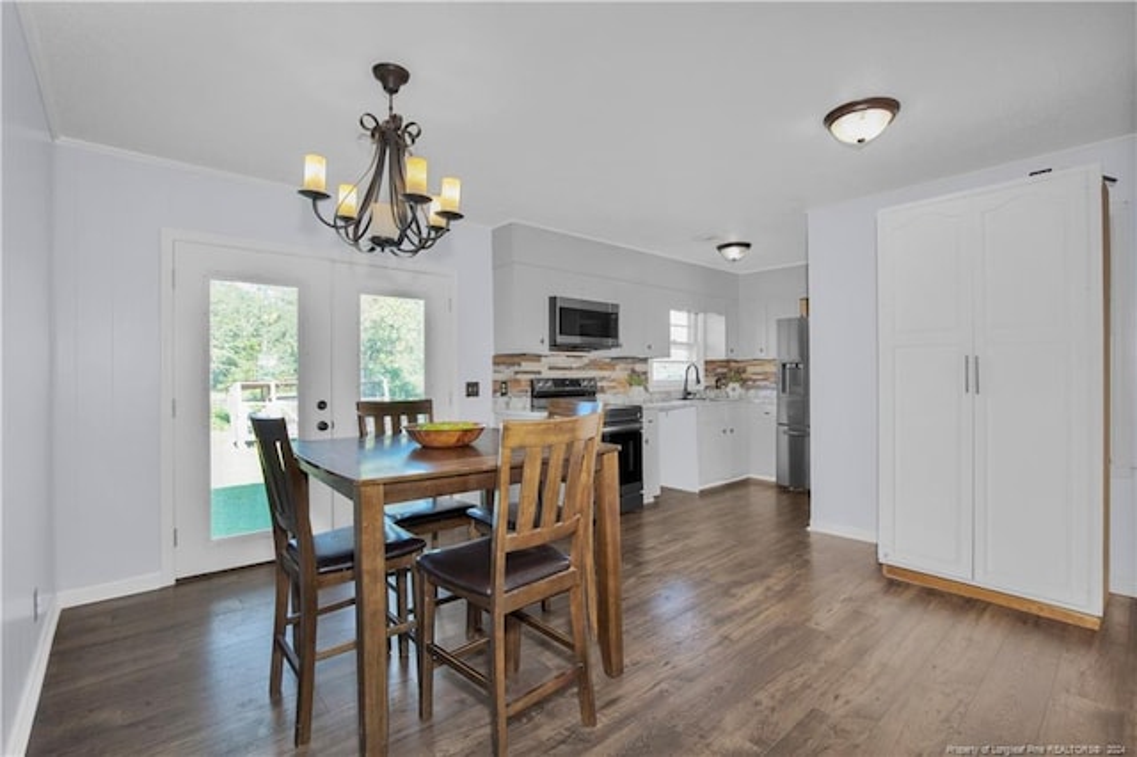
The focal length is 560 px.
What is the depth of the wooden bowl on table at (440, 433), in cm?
224.4
